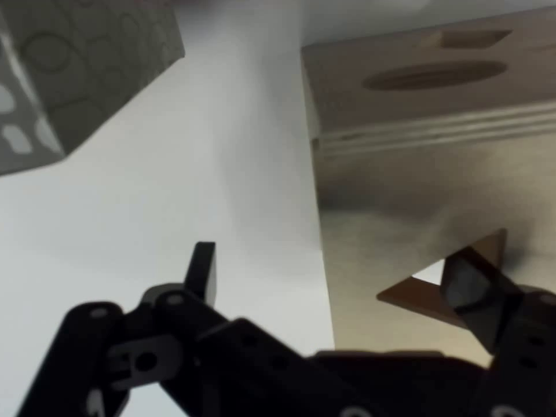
Of the surface at (245, 186) and the surface at (176, 35), the shallower in depth is the surface at (176, 35).
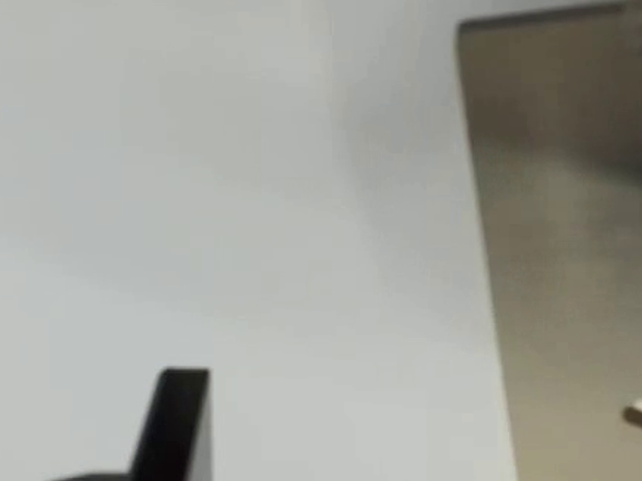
Of the surface at (248, 362) and the surface at (402, 0), the shallower in depth is the surface at (402, 0).
